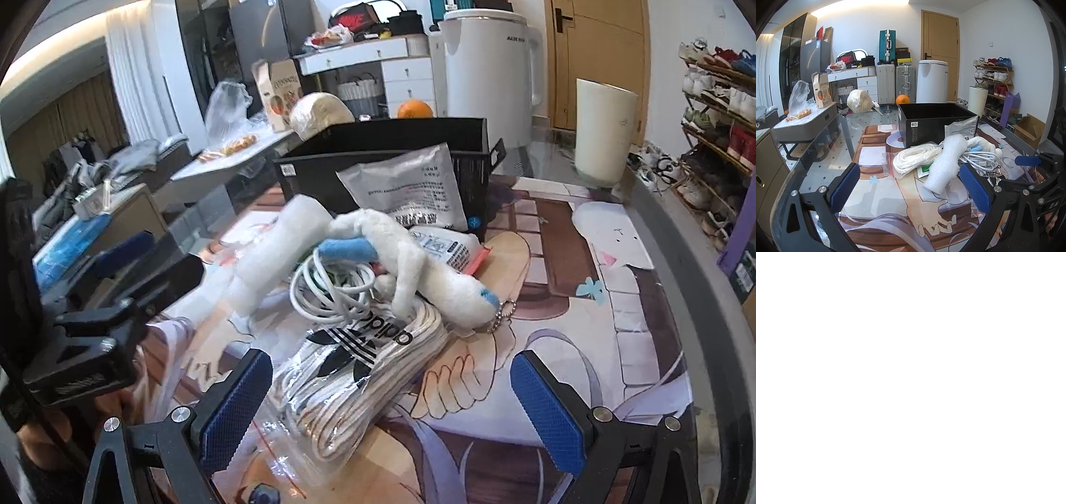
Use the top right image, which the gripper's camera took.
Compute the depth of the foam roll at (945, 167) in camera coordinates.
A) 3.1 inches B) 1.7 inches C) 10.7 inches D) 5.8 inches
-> D) 5.8 inches
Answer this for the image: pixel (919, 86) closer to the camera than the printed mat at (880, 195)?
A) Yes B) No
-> B) No
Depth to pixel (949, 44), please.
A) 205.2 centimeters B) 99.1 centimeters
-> A) 205.2 centimeters
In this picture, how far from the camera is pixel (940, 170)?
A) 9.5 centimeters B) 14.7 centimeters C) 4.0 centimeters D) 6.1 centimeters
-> B) 14.7 centimeters
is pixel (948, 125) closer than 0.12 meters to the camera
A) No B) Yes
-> A) No
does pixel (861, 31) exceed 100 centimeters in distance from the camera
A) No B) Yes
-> B) Yes
